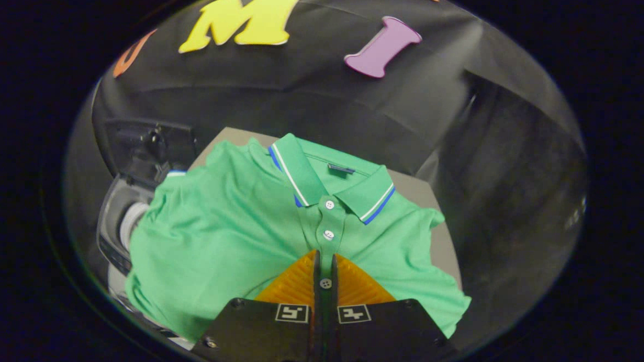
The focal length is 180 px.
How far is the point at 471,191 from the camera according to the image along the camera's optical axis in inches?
15.39

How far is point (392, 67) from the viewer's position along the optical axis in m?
0.390

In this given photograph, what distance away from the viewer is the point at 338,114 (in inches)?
21.62

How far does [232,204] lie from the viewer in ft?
0.448

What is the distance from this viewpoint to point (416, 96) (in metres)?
0.440

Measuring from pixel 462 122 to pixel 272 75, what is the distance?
2.074 ft

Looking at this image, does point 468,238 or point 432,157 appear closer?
point 468,238

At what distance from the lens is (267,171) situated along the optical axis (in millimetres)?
169

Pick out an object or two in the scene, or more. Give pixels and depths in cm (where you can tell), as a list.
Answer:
- grey table (444,245): 17.3 cm
- washing machine (116,228)
- button placket (328,234): 14.3 cm
- green polo shirt (219,239): 11.4 cm

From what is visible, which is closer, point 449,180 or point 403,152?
point 449,180

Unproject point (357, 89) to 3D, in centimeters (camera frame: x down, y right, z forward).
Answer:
(-32.4, 10.6, 46.8)

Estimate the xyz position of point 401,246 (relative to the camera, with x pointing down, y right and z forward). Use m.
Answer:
(0.071, 0.075, 0.145)

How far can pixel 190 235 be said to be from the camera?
4.28 inches

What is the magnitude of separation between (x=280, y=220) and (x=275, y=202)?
2.0cm

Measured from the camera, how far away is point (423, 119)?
483mm

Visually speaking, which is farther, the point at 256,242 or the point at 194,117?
the point at 194,117

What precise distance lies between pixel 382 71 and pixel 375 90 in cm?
8.2

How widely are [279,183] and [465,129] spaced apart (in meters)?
0.606
